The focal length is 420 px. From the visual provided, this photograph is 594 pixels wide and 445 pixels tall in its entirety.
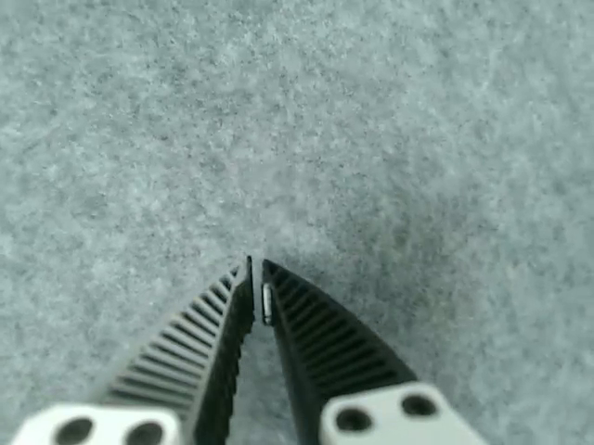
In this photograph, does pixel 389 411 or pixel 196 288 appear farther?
pixel 196 288

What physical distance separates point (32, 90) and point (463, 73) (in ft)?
0.494

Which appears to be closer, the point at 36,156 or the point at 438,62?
the point at 36,156

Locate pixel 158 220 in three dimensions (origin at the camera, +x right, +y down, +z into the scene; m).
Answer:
(-0.044, -0.001, 0.136)

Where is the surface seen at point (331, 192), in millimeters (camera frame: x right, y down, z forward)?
(13, -11, 149)

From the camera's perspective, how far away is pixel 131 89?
136 mm

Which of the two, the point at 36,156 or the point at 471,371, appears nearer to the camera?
the point at 36,156

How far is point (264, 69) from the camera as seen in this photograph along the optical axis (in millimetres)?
145

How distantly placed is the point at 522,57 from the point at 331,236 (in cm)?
10.7

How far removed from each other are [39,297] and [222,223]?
0.059m

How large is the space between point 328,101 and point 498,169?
0.073 m

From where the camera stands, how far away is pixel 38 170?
0.424ft

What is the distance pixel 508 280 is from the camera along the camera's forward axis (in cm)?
16.3

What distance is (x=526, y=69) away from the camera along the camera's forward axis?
0.169 m

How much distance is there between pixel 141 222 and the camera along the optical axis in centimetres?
13.5

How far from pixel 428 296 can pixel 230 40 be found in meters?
0.115

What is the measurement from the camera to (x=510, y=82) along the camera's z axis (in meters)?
0.167

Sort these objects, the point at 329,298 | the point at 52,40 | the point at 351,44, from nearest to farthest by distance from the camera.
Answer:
the point at 329,298, the point at 52,40, the point at 351,44

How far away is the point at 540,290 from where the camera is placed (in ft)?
0.543

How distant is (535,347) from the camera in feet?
0.538

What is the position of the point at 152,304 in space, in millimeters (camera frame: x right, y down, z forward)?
(-46, 26, 134)

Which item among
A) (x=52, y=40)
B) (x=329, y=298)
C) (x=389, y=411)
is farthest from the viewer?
(x=52, y=40)

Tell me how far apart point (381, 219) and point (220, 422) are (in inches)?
3.53
